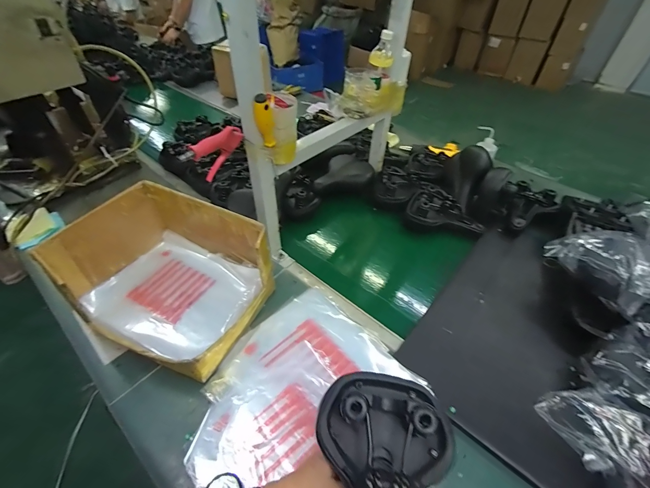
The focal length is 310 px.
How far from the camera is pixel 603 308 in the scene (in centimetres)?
73.6

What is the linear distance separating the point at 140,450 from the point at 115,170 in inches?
39.06

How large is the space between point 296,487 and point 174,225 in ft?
2.348

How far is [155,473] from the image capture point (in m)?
0.559

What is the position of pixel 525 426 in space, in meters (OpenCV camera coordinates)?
(0.414, 0.376, 0.635)

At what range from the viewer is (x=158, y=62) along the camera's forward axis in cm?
188.7

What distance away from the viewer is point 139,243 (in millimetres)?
865

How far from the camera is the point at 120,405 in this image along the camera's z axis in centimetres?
63.3

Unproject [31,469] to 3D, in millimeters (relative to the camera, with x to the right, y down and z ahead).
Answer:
(-1087, 832, 1135)

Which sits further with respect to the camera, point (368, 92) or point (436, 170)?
point (436, 170)

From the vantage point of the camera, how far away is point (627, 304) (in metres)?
0.681

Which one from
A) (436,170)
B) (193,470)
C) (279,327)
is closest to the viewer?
(193,470)

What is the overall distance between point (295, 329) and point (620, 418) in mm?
635

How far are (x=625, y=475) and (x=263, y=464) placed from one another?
0.601 m

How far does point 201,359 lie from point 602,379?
2.639 ft

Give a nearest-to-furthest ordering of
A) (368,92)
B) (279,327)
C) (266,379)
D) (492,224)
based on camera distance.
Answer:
(266,379) → (279,327) → (368,92) → (492,224)

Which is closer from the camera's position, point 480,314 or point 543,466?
point 543,466

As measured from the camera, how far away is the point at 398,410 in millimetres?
422

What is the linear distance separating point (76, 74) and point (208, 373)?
0.922m

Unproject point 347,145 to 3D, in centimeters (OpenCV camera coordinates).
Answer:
(9.3, -40.3, 125.9)

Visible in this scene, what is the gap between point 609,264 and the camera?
69.3cm

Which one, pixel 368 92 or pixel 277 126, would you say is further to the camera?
pixel 368 92

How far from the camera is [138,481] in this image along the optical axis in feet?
3.563
